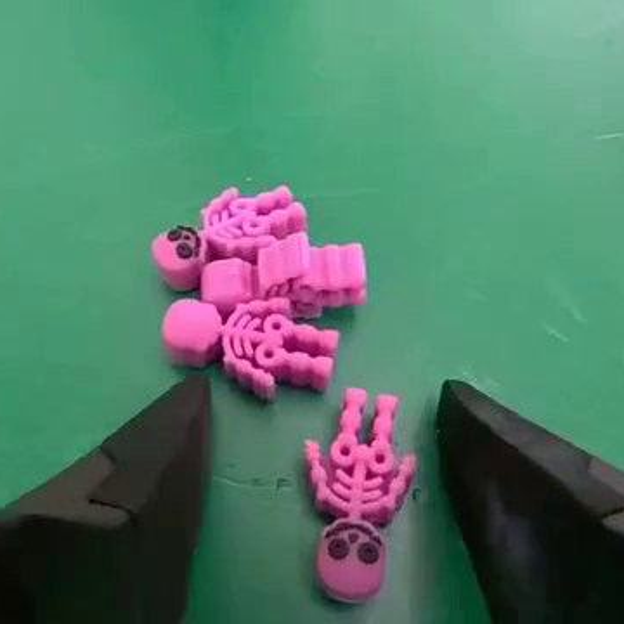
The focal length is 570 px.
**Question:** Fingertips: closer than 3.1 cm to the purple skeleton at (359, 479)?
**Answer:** Yes.

